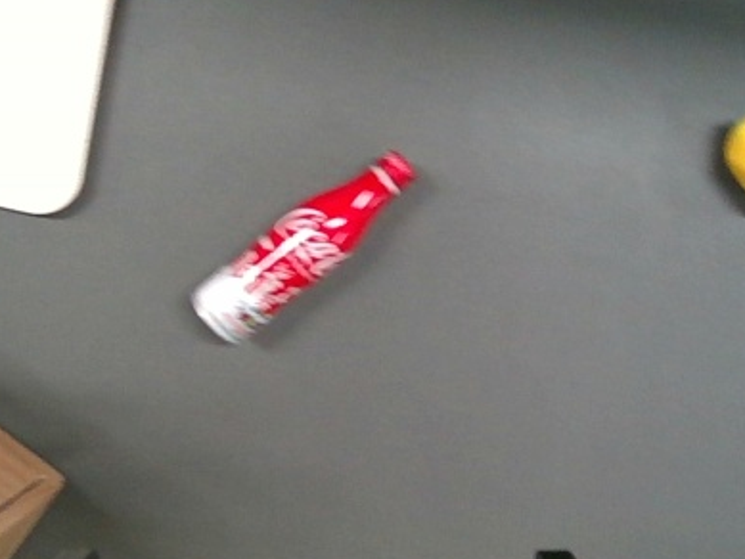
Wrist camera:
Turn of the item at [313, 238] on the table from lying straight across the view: 39°
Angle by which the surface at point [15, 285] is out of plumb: 90°
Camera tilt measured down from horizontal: 85°
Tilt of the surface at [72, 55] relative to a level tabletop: 0°
